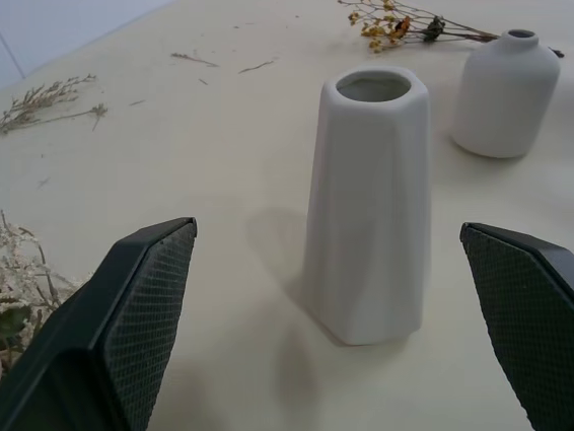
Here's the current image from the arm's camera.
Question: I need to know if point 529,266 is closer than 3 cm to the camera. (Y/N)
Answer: N

